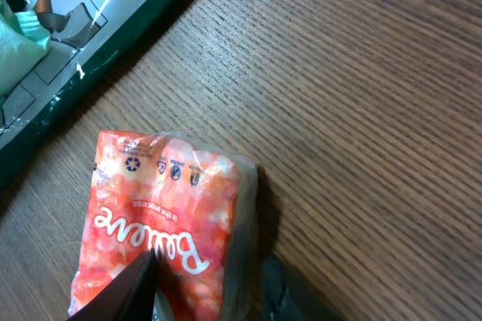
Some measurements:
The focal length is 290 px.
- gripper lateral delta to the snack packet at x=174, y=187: 1 cm left.
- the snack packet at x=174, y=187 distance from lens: 8 cm.
